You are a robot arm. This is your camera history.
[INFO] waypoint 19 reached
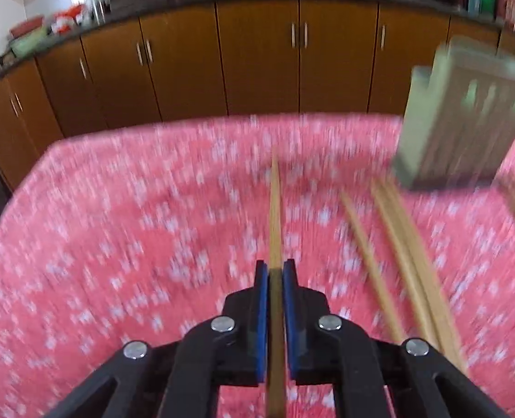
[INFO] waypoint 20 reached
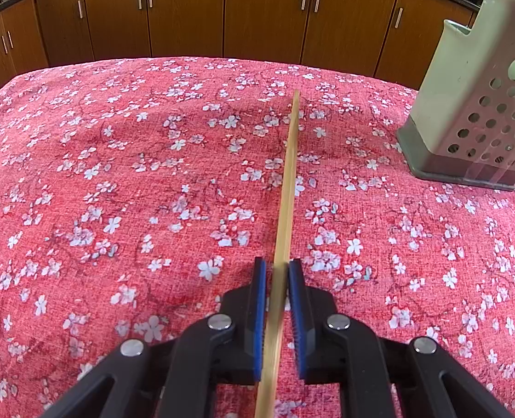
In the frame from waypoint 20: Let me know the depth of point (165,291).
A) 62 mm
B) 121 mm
B)
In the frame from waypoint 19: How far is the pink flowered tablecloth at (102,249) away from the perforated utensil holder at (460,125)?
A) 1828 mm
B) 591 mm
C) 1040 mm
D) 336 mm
D)
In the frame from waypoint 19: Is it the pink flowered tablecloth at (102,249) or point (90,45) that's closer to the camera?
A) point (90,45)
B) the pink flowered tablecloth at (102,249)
B)
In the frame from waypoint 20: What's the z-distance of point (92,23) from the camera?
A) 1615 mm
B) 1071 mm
B)
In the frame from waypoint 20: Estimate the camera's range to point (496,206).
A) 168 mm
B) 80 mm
A)
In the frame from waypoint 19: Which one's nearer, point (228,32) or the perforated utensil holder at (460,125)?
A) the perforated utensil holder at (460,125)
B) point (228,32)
A)
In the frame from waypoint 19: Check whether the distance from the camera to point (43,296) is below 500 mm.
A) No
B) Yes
B)
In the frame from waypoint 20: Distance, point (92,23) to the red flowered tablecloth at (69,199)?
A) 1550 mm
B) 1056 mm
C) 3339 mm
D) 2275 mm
A)
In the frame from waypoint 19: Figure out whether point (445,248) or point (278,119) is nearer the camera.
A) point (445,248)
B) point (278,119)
A)
